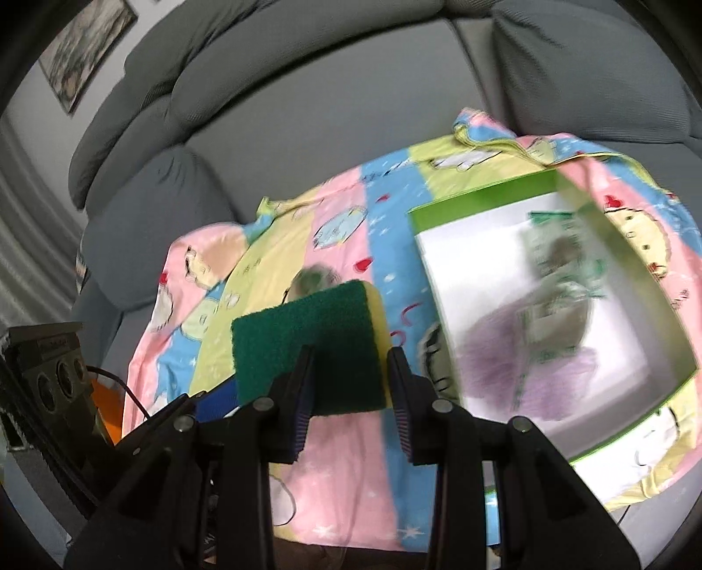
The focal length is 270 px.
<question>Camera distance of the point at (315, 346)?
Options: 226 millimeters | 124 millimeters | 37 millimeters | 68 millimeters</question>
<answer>124 millimeters</answer>
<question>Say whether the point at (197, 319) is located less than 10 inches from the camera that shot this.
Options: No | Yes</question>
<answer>No</answer>
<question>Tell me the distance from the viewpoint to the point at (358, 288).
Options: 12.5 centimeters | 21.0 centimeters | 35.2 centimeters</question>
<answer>12.5 centimeters</answer>
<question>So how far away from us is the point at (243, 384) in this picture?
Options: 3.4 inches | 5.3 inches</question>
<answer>5.3 inches</answer>
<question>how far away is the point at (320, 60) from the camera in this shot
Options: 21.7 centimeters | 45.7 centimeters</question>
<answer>45.7 centimeters</answer>
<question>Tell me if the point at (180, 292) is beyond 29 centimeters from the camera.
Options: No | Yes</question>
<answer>Yes</answer>
